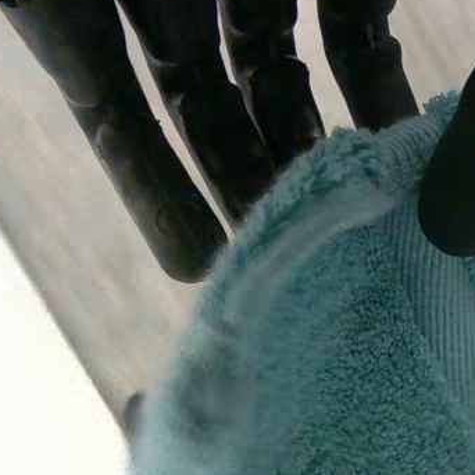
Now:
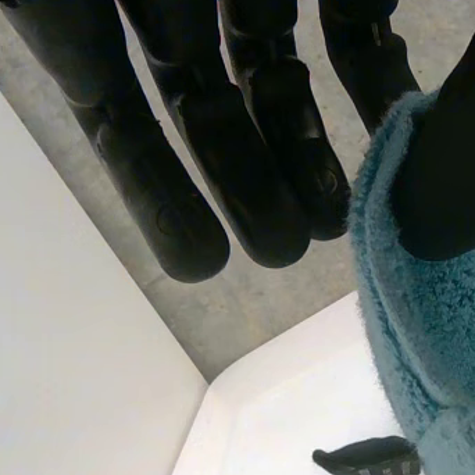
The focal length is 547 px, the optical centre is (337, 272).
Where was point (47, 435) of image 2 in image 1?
out of view
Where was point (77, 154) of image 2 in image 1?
[86, 326]
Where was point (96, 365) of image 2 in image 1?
out of view
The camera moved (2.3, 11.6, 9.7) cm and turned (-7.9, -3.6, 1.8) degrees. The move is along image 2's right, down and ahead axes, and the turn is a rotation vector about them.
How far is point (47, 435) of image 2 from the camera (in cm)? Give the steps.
Same point in image 1: out of view, so can't triangulate
Depth by eye ≈ 38.5 cm
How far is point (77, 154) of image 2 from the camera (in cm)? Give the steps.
Same point in image 1: (86, 326)
Lens distortion: small
With the camera's turn undone = (86, 326) rotated by (7.9, 3.6, -1.8) degrees = (128, 257)
Disparity in y = 257 - 154 = 103 px
Pixels from centre = 257 - 272 = -15 px
Depth = (focal length * move down - pixels from centre * move ahead) / disparity = (547 * 11.6 - (-15) * 9.7) / 103 = (6345.2 - (-145.5)) / 103 = 6490.7 / 103 = 63.0 cm
